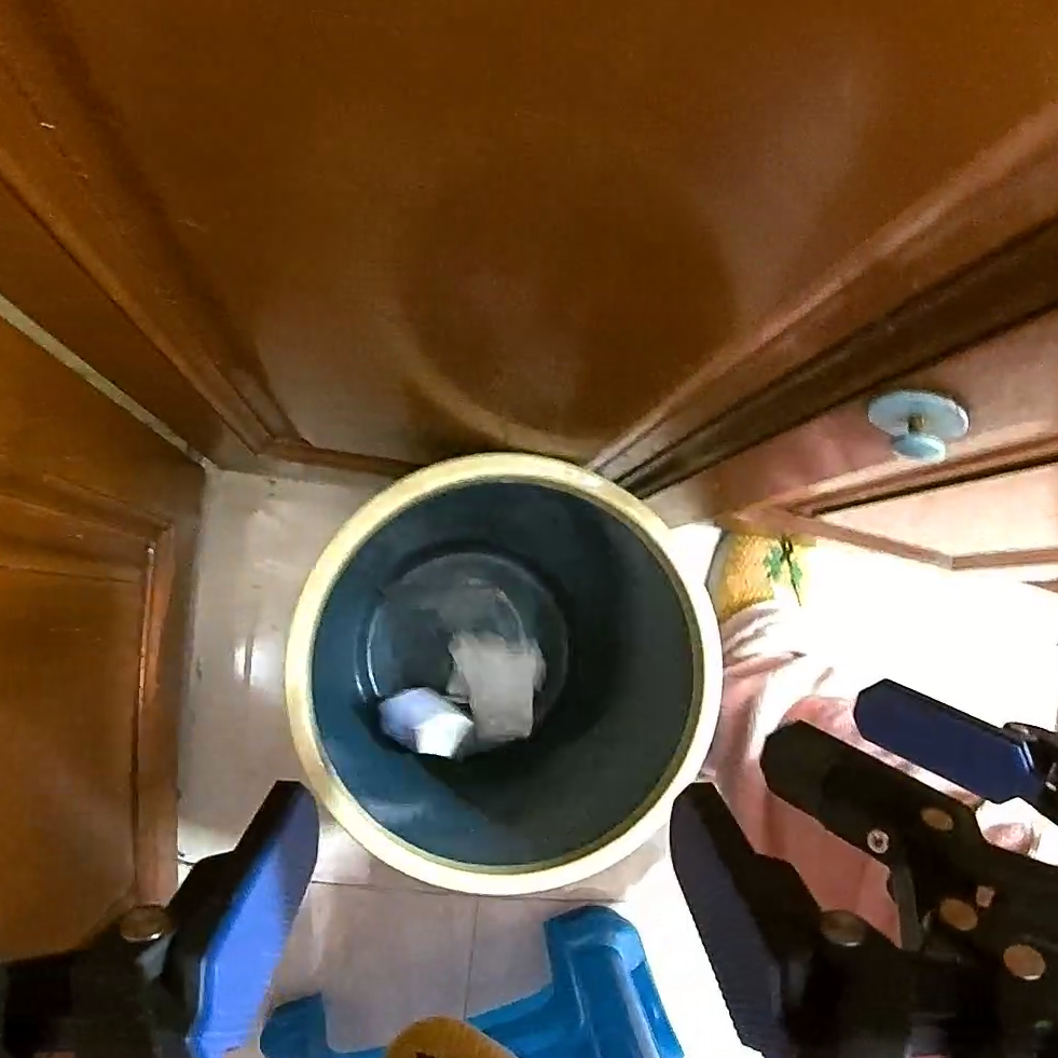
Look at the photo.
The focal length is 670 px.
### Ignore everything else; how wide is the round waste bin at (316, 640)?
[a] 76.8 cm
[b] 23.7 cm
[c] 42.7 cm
[b]

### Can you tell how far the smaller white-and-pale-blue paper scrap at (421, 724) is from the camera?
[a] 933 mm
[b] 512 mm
[b]

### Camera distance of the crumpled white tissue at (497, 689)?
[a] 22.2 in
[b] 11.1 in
[a]

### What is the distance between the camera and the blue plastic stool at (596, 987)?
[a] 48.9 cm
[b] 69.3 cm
[a]

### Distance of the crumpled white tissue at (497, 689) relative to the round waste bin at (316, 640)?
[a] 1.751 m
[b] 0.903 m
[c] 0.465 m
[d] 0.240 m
[d]

